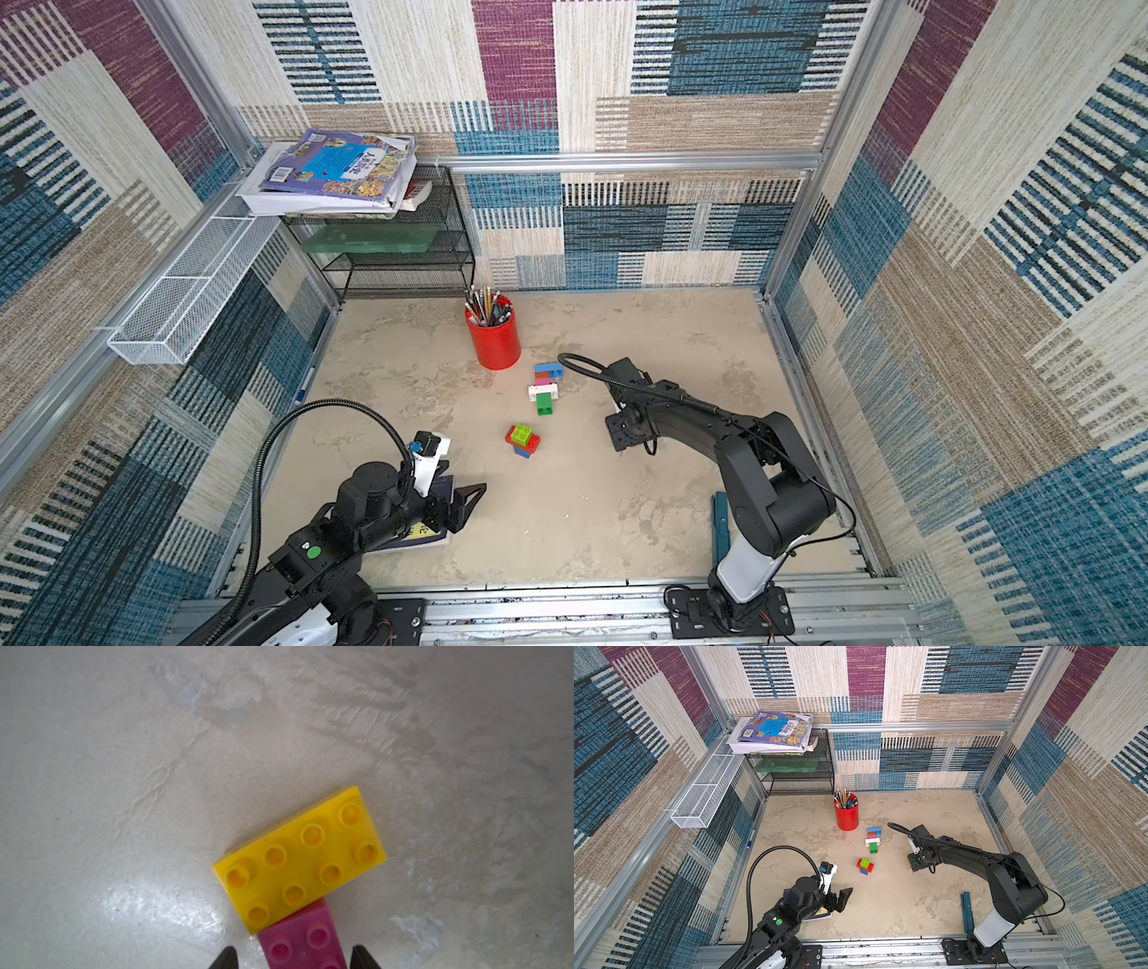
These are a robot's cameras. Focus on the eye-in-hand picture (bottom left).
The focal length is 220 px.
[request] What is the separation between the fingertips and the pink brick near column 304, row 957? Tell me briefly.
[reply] The distance from the fingertips to the pink brick near column 304, row 957 is 0.4 cm.
